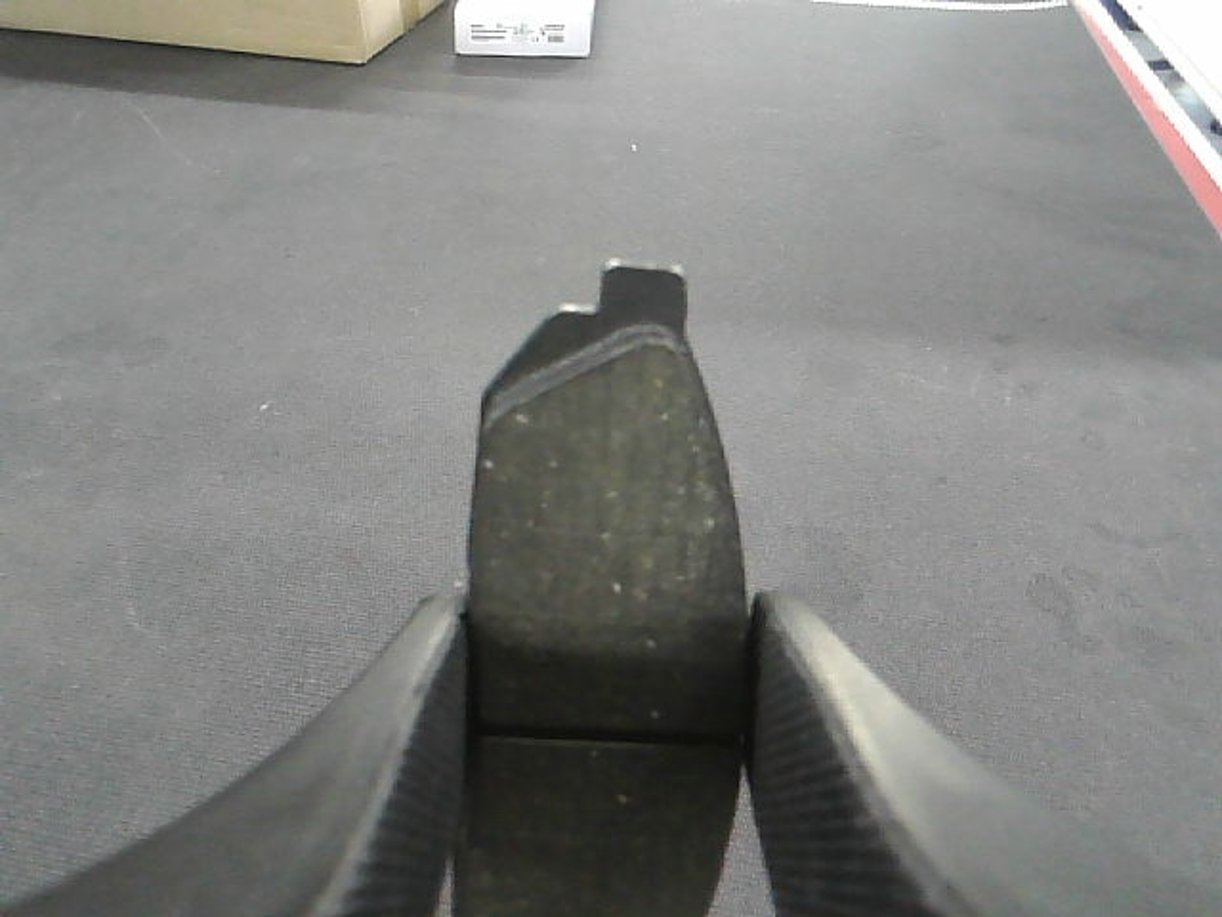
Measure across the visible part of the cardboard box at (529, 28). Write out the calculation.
True span ≈ 13.6 cm
Opposite edges: (455, 28), (590, 28)
Span in pixels = 590 - 455 = 135 px
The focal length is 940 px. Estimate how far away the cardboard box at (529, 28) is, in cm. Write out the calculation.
Distance from the camera = focal length · true span / span in pixels = 940 · 13.6 / 135 = 94.7 cm
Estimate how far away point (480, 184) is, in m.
0.751
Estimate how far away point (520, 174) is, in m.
0.767
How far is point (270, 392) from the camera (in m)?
0.542
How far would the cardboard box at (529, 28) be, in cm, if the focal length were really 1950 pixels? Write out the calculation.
Distance from the camera = focal length · true span / span in pixels = 1950 · 13.6 / 135 = 196.4 cm
